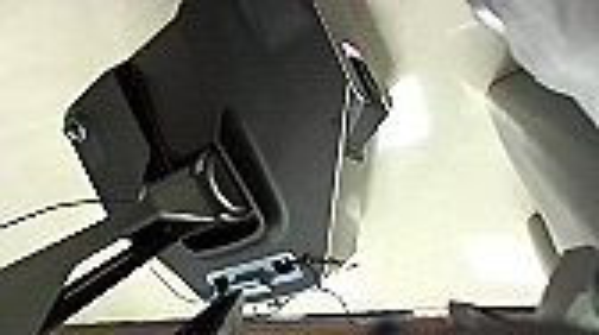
Is the spot at <365, 101> in excess of 28 centimetres from the lens? Reply YES or NO.

YES

Are the camera and the spot at <205, 297> separated by more than 30 centimetres? Reply YES or NO.

YES

Check whether the distance from the camera to the spot at <69, 112> exceeds 40 centimetres. Reply YES or NO.

YES

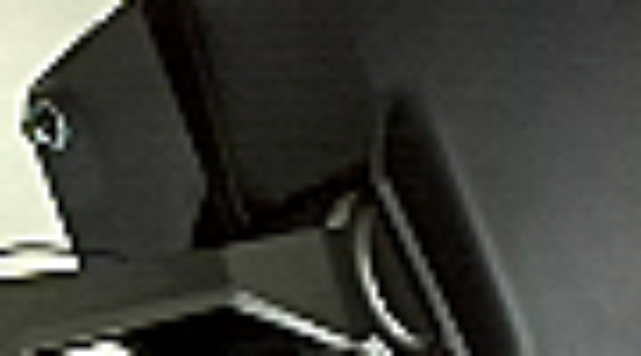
Is the spot at <60, 131> in excess of 140 centimetres from the lens? Reply YES or NO.

NO

Are the camera and the spot at <17, 302> separated by more than 10 centimetres? Reply YES or NO.

YES

Check whether the distance from the camera to the spot at <395, 188> exceeds 30 centimetres. Reply YES or NO.

YES

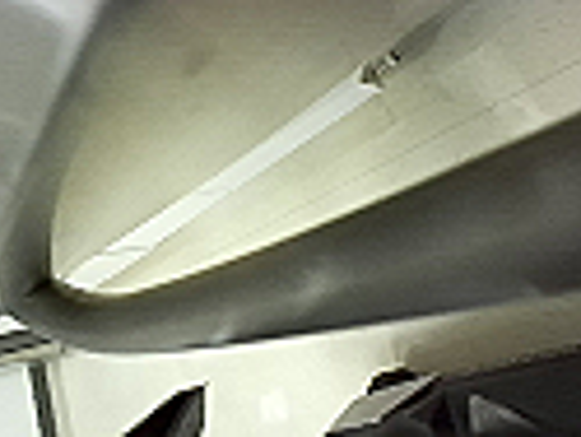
Is the spot at <118, 25> in excess of 9 centimetres from the lens? Reply YES or NO.

YES

Are the camera and the spot at <476, 374> separated by more than 140 centimetres? Reply YES or NO.

NO

Check whether the distance from the camera to the spot at <532, 99> exceeds 100 centimetres. Reply YES or NO.

NO

